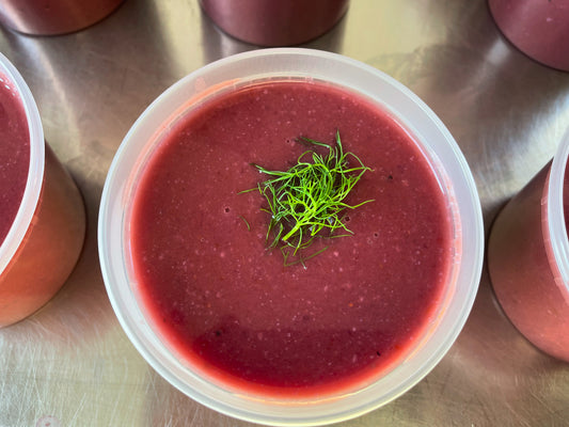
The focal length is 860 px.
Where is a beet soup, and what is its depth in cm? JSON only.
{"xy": [252, 279], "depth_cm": 26.7}
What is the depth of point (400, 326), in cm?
27.1
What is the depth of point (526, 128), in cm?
31.9
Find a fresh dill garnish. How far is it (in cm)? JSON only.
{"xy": [310, 198], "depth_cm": 27.1}
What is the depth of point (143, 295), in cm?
27.1
